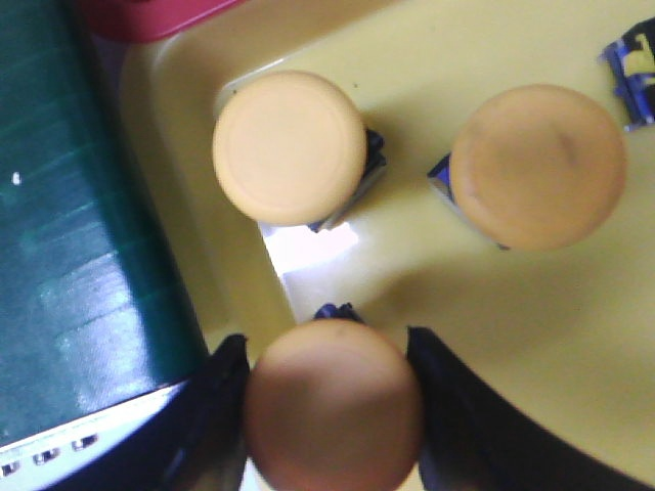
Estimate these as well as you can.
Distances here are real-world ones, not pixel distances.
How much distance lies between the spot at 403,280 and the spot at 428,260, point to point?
12 mm
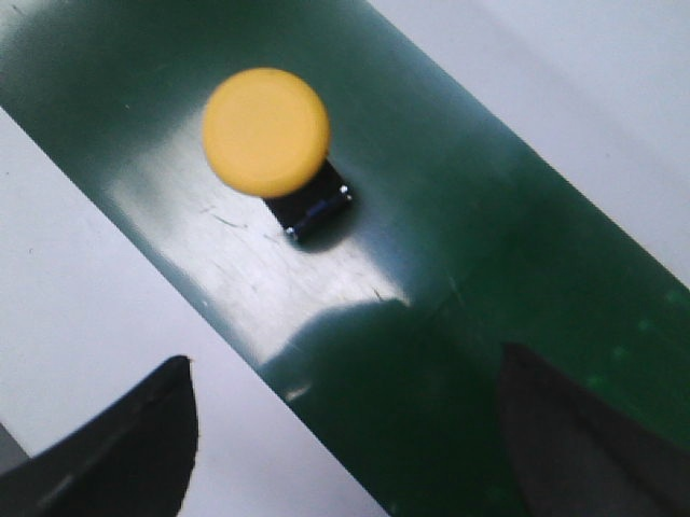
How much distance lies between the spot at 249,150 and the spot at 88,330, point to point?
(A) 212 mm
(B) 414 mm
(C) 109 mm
A
